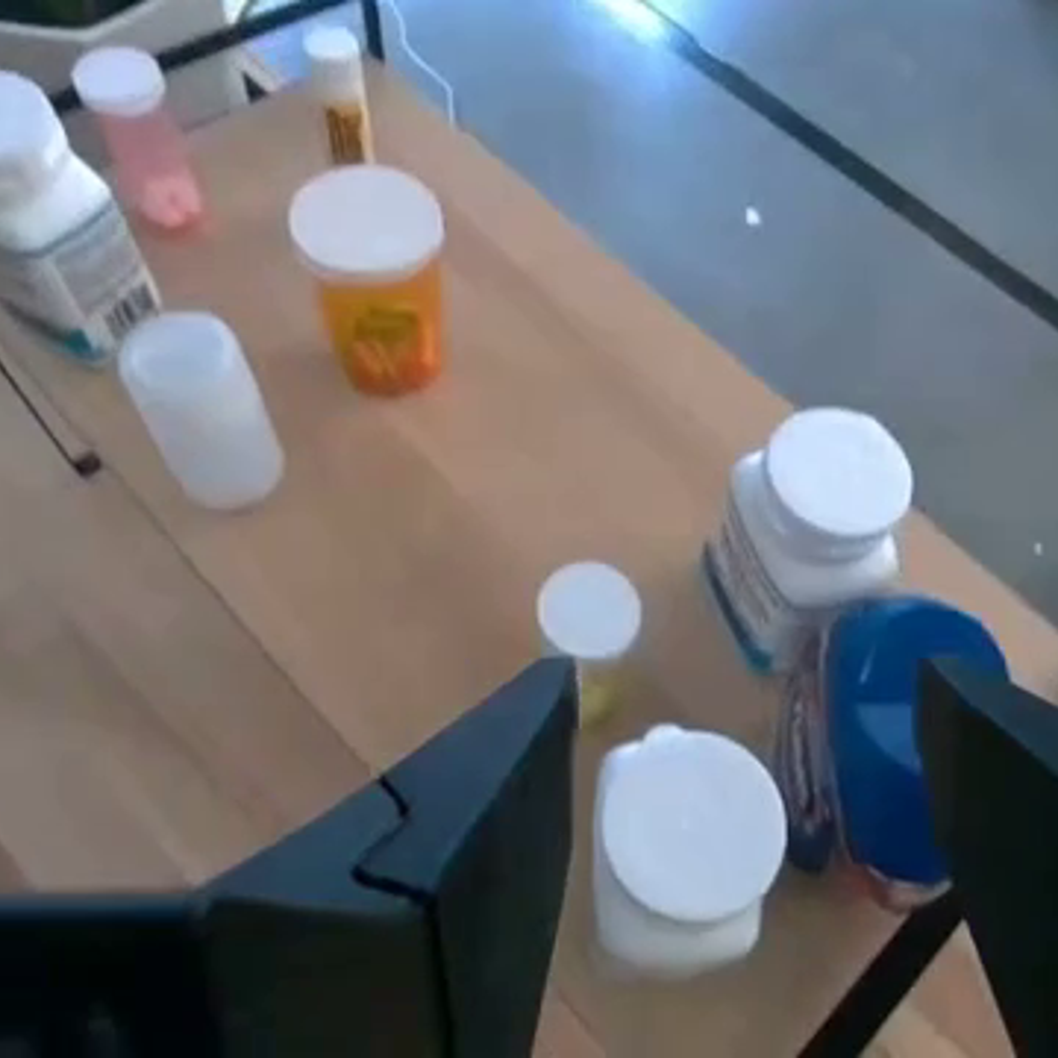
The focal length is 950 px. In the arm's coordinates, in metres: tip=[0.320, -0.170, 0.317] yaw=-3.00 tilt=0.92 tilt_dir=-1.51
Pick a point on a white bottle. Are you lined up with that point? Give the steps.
White bottle: at (683, 853)
Going straight down, the gripper lands at: (672, 871)
Offset right in the image ≈ 0.003 m
Offset up in the image ≈ 0.004 m
Image right, in the arm's axes = (cos(yaw), sin(yaw)) = (cos(-3.00), sin(-3.00)) = (-0.990, -0.141)
Image up, in the arm's axes = (-sin(yaw), cos(yaw)) = (0.141, -0.990)
Move = offset right * image right + offset up * image up = 0.003 * (-0.990, -0.141) + 0.004 * (0.141, -0.990) = (-0.002, -0.004) m
Target = tip + move = (0.320, -0.170) + (-0.002, -0.004) = (0.318, -0.174) m
Length of the move = sqrt((-0.002)^2 + (-0.004)^2) = 0.004 m
Lined up (within 0.02 m)? 0.004 < 0.02, so yes
